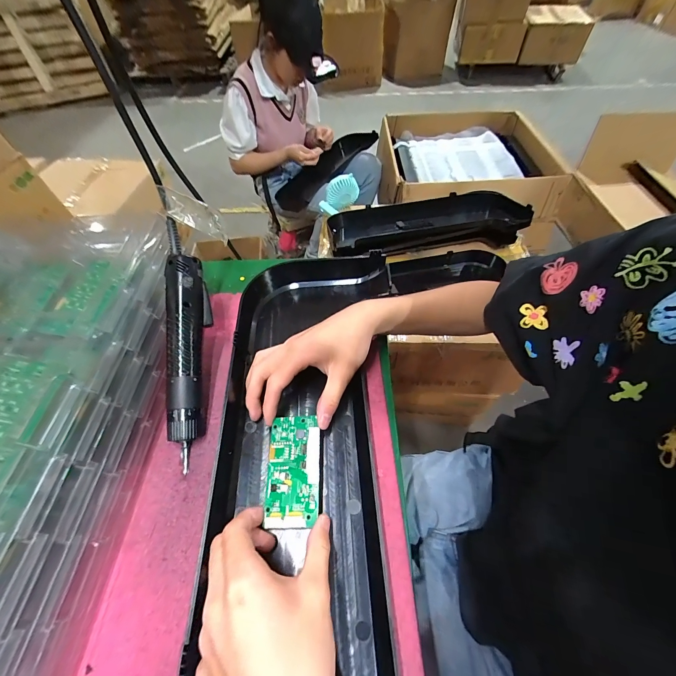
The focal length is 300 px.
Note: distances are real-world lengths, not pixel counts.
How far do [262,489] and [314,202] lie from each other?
1.11m

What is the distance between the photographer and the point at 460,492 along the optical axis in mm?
426

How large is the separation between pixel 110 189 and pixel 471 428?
1.72 meters

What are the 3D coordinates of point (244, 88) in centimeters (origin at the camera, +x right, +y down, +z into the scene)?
(-31.8, -84.6, 103.3)

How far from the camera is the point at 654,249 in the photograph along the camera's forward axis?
228 millimetres

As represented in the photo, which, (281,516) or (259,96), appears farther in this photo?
(259,96)

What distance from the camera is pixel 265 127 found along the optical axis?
3.744 feet

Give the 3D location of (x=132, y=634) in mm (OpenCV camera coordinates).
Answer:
(-157, 227, 233)

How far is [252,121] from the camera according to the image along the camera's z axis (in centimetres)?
110.1

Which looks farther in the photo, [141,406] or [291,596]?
[141,406]

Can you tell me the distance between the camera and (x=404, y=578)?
0.808 ft

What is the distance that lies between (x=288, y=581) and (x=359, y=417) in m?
0.15

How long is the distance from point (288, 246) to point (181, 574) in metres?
1.45

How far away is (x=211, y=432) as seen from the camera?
32.1 centimetres

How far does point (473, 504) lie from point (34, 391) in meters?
0.50

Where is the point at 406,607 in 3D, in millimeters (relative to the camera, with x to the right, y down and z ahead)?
(53, 210, 237)

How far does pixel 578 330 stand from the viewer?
11.03 inches

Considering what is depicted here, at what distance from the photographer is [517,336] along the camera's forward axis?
1.121ft

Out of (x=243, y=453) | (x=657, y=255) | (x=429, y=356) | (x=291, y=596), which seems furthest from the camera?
(x=429, y=356)

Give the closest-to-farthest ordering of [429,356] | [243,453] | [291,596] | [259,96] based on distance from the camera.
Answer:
1. [291,596]
2. [243,453]
3. [429,356]
4. [259,96]

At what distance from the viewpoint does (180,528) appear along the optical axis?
0.894 ft

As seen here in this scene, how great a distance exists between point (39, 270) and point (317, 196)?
97.4cm
